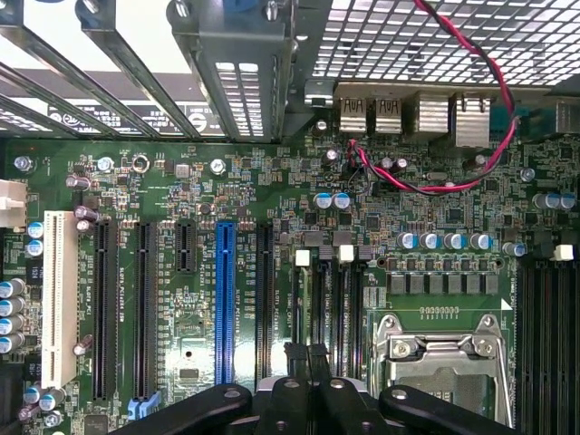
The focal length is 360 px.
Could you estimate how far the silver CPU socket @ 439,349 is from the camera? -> 0.189 m
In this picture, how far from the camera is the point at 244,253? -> 0.190 m
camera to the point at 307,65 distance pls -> 0.142 m
